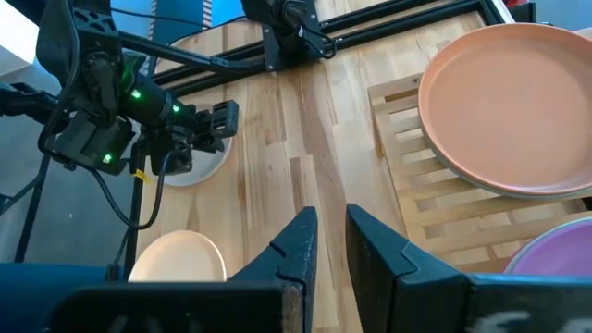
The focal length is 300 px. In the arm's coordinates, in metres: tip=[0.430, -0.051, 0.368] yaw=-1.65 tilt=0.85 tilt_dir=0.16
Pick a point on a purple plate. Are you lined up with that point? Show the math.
Purple plate: pixel (555, 254)
Spot straight below the gripper: (376, 292)
Gap right in the picture ~ 0.142 m
Gap up in the picture ~ 0.008 m
Picture right, in the arm's axes = (cos(yaw), sin(yaw)) = (cos(-1.65), sin(-1.65)) = (-0.079, -0.997)
Picture up, in the arm's axes = (-sin(yaw), cos(yaw)) = (0.997, -0.079)
Move = gap right * picture right + gap up * picture up = 0.142 * (-0.079, -0.997) + 0.008 * (0.997, -0.079) = (-0.003, -0.142) m
New position = tip + move = (0.430, -0.051) + (-0.003, -0.142) = (0.427, -0.193) m
Length of the move = sqrt((-0.003)**2 + (-0.142)**2) = 0.142 m
Lined up (within 0.02 m)? 0.142 >= 0.02, so no
